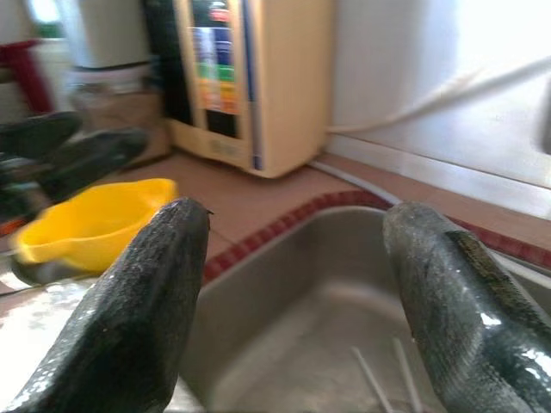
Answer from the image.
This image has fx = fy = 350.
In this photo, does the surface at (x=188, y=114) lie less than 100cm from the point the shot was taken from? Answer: Yes
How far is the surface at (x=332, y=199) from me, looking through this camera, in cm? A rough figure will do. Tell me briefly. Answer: It's roughly 45cm from the lens.
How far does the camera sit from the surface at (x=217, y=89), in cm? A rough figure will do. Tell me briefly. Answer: Depth: 43cm.
